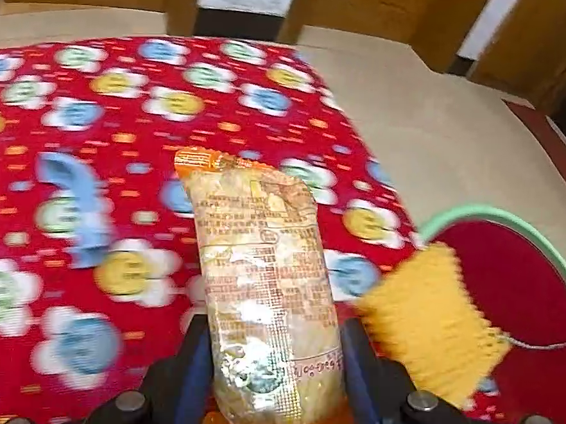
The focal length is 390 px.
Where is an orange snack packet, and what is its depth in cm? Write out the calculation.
Position in the image: (264, 276)
Edges: (205, 295), (328, 275)
Apparent size = √((328 − 205)² + (295 − 275)²) = 125 px
Actual size ≈ 3.7 cm
Distance = focal length × actual size ÷ apparent size = 390 × 3.7 ÷ 125 = 11.5 cm
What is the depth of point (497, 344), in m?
0.20
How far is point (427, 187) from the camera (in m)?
1.22
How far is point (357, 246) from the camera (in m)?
0.23
